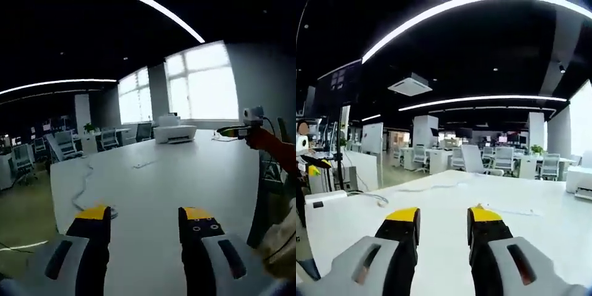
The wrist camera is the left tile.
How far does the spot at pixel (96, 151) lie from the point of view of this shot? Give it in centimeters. around 311.1 centimeters
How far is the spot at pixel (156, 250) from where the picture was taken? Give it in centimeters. around 20.2 centimeters
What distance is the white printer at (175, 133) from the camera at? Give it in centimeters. around 127.0 centimeters
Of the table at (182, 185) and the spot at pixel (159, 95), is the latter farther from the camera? yes
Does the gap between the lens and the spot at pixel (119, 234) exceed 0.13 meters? yes
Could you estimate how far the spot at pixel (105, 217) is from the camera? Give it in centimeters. around 8.7 centimeters
